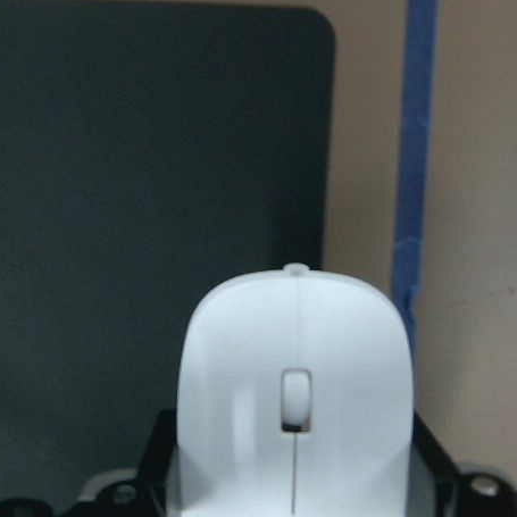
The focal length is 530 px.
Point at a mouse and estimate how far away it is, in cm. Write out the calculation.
Pixel: (295, 403)
Endpoints: (178, 390), (411, 390)
Size in pixels = 411 - 178 = 233 px
Real size ≈ 5.8 cm
Depth = focal length * real size / size in pixels = 530 * 5.8 / 233 = 13.2 cm
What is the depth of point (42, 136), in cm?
17.9
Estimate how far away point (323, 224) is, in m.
0.188
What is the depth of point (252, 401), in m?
0.131
